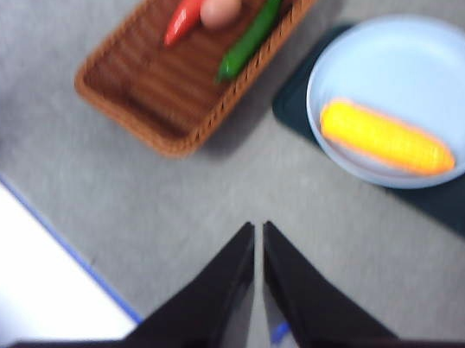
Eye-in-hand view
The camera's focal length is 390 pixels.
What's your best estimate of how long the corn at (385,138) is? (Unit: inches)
5.5 inches.
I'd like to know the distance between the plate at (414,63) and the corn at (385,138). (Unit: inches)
5.0 inches.
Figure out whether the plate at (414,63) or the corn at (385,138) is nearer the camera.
The corn.
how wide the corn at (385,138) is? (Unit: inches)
1.9 inches.
